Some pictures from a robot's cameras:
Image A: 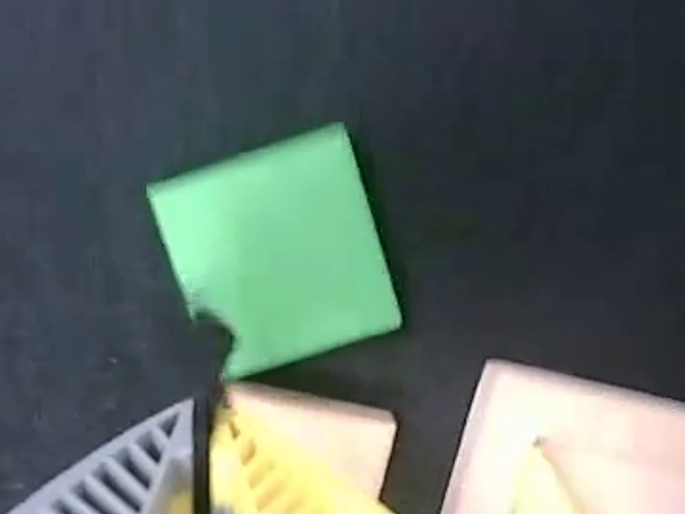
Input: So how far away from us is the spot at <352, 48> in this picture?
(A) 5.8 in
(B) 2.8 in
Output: (A)
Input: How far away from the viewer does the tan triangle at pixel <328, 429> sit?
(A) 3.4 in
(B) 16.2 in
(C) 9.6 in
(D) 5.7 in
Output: (D)
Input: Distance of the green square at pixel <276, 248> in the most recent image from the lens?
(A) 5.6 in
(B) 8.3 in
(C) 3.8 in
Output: (A)
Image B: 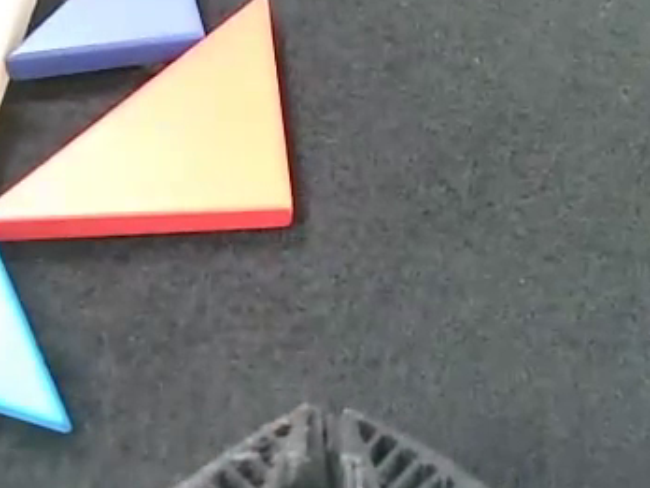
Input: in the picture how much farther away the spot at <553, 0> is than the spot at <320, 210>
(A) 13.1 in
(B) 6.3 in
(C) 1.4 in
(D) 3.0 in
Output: (C)
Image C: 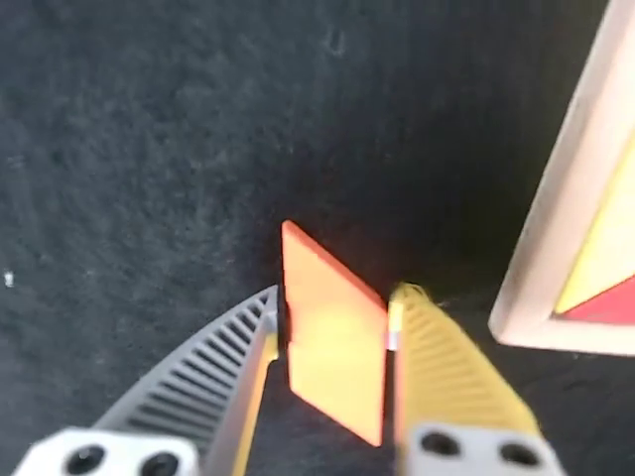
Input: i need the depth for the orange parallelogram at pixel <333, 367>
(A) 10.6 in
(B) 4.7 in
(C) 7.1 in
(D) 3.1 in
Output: (B)
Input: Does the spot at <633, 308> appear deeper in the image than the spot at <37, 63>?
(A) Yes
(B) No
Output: (A)
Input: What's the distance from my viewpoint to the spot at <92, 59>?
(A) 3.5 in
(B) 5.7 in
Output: (A)
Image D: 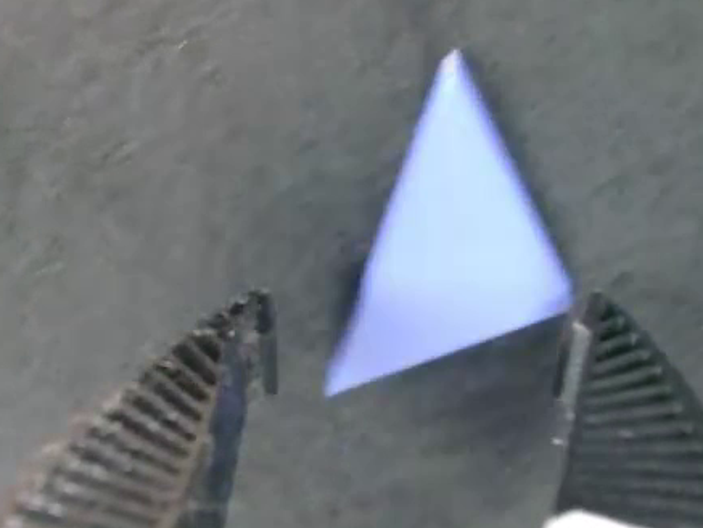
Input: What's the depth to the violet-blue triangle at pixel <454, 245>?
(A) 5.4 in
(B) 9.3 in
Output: (A)
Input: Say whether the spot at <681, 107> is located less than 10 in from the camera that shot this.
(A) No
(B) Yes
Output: (B)
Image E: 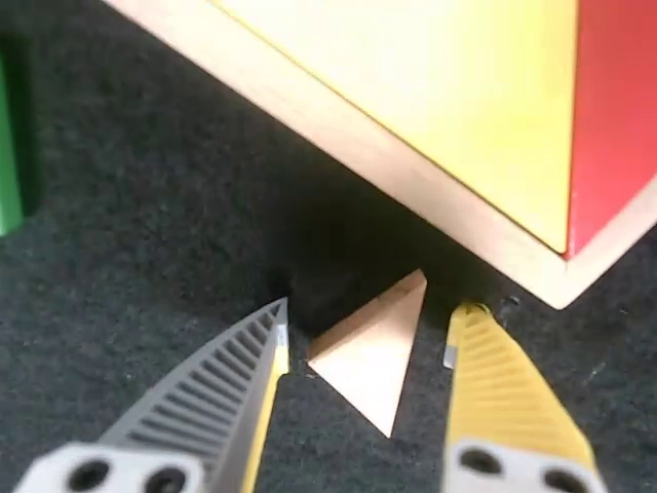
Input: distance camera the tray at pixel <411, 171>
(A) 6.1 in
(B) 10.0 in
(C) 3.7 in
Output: (C)
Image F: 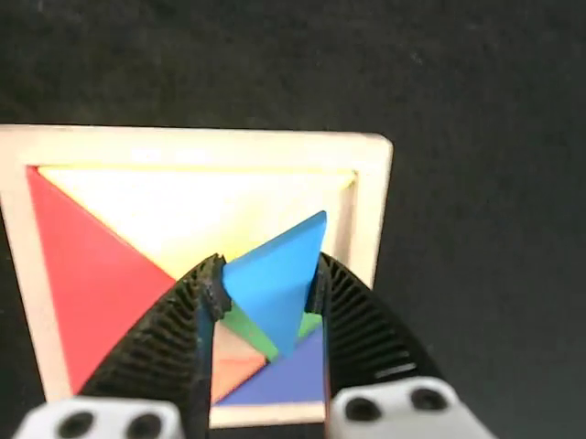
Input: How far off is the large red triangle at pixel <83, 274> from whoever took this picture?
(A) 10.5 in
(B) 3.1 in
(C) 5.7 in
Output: (C)
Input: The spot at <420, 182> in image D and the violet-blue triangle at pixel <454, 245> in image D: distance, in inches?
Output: 0.6 in
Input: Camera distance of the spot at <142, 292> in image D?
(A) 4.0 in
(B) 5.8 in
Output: (B)
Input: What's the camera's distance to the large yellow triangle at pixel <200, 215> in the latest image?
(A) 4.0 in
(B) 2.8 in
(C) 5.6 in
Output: (C)
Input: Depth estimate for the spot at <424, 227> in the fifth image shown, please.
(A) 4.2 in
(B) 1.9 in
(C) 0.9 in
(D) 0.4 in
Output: (A)
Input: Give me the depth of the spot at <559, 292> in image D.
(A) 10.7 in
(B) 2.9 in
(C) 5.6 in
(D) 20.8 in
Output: (C)
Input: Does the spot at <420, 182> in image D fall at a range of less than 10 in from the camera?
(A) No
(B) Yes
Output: (B)
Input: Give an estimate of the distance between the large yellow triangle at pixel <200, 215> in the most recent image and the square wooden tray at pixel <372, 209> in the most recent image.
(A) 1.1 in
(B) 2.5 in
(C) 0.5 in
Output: (B)
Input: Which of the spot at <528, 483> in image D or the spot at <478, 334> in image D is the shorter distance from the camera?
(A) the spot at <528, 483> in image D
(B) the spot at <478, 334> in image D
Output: (B)
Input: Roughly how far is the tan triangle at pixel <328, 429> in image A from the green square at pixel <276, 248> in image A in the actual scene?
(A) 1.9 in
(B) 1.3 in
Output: (B)
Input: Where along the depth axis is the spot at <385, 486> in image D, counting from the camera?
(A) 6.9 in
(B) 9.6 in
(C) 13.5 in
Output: (A)
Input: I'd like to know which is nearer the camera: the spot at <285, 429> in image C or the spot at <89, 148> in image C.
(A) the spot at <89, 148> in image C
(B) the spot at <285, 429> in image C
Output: (A)
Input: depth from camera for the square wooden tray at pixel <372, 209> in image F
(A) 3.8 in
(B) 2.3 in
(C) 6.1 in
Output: (C)
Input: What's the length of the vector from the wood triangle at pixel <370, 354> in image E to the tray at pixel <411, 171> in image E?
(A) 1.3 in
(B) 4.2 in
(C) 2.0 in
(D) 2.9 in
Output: (C)
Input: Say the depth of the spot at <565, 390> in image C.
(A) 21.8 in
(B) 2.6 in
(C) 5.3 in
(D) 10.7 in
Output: (C)
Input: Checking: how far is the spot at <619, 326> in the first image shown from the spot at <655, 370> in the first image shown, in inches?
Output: 0.4 in
